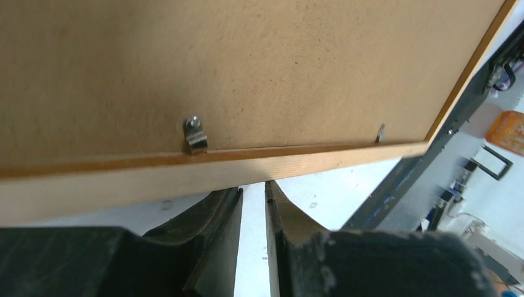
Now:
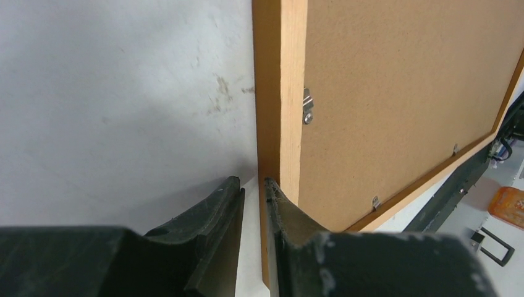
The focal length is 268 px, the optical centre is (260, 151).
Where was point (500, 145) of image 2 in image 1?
[502, 73]
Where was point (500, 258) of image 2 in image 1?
[497, 173]
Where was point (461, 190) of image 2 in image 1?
[450, 132]
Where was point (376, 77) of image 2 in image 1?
[274, 31]
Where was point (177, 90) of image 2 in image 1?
out of view
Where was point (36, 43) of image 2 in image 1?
out of view
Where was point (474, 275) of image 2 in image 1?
on the gripper
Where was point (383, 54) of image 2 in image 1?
out of view
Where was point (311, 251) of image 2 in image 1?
on the gripper
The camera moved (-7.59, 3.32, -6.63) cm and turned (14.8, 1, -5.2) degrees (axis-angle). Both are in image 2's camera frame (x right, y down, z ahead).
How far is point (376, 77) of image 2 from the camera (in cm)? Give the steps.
In image 1: (274, 31)
Lens distortion: small
With the camera's turn undone = (274, 31) rotated by (-14.8, -1, 5.2) degrees = (275, 108)
Shift in x = 275 − 376 = -101 px
Pixels from centre = 275 − 260 = 15 px
Depth = (focal length × move right − pixels from centre × move ahead) ÷ shift = (268 × (-7.59) − 15 × (-6.63)) ÷ (-101) = (-2034.12 − (-99.45)) ÷ (-101) = -1934.67 ÷ (-101) = 19.2 cm
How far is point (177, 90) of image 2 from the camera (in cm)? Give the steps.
In image 1: out of view, so can't triangulate
Depth ≈ 11.3 cm
